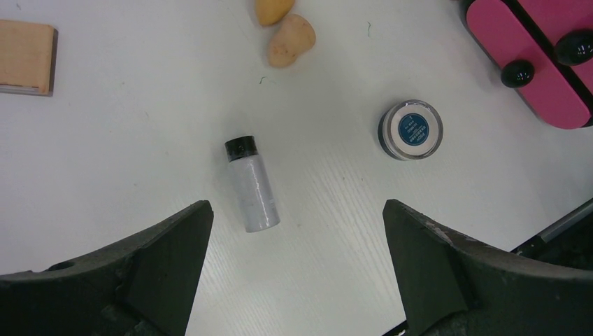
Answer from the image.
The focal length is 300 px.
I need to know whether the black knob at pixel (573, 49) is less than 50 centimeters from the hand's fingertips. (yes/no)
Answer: yes
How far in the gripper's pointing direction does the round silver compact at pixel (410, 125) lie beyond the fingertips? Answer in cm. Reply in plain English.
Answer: The approach-axis offset between the TCP and the round silver compact at pixel (410, 125) is 16 centimeters.
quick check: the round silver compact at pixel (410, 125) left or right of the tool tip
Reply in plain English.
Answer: The round silver compact at pixel (410, 125) is positioned to the gripper's right.
